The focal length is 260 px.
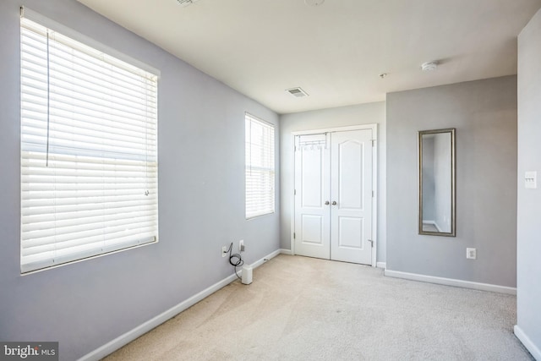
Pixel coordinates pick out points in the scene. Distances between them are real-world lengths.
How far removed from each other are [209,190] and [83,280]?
1.48 m

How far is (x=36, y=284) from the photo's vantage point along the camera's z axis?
5.20ft

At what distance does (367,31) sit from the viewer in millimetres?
2123

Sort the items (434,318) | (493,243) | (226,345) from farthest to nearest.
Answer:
(493,243), (434,318), (226,345)

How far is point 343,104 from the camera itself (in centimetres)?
418

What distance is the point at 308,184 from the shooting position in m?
4.55

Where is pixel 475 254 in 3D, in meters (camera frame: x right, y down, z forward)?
(2.52, 0.90, 3.17)

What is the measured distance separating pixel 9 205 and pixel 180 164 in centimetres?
132

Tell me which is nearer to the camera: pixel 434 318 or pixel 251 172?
pixel 434 318

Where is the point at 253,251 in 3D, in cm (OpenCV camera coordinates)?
(-26, 108, 391)

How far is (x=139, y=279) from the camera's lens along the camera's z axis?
2.21m

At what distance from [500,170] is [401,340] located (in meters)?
2.38

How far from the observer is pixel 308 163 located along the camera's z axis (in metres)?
4.56

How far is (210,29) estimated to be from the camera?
83.0 inches

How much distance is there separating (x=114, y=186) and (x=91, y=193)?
178 mm

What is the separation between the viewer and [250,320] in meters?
2.45

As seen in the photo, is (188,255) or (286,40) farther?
(188,255)

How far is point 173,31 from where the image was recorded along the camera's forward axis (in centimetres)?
215

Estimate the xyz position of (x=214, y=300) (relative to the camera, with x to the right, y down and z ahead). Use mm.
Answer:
(-623, 1331, 2859)

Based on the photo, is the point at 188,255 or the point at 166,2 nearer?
the point at 166,2

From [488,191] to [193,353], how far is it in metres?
3.62

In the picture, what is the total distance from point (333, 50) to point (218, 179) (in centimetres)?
190

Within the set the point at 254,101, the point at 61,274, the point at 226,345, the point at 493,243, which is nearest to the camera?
the point at 61,274
